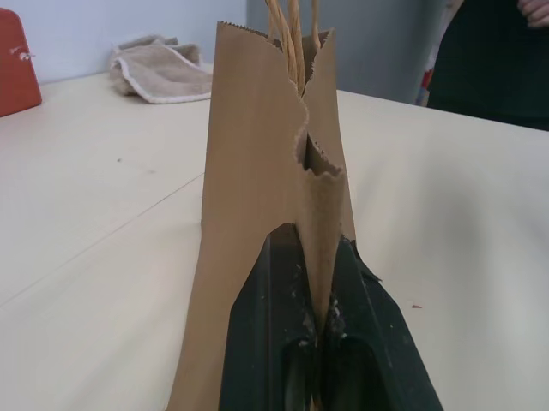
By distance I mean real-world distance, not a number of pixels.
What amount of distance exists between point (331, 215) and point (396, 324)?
0.023 metres

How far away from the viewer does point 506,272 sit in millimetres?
265

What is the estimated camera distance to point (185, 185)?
1.138 ft

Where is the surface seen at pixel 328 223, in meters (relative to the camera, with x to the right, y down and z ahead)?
(0.010, 0.003, 0.066)

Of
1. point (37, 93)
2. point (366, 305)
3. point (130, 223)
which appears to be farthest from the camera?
point (37, 93)

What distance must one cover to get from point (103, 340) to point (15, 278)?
0.297 ft

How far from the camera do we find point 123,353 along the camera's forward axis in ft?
0.621

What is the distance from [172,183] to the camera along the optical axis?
34.7 cm

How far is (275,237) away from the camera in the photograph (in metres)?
0.073

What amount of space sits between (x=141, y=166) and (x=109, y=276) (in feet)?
0.561

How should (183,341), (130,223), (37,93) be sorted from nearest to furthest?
(183,341) < (130,223) < (37,93)

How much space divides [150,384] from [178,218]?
148 mm

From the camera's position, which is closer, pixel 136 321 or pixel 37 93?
pixel 136 321

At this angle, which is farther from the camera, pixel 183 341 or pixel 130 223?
pixel 130 223

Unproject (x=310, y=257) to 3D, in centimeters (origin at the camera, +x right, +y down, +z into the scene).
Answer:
(0.7, 1.0, 6.7)

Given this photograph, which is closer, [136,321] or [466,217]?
[136,321]

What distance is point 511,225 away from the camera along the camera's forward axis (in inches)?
12.72

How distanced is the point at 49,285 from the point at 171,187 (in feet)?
0.468

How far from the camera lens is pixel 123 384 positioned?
17.5 centimetres

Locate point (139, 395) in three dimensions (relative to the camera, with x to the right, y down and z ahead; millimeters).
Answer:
(-69, 95, 172)

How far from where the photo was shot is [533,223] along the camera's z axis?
1.086 ft

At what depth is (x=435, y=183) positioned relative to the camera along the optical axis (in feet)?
1.263

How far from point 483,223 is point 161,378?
0.996ft
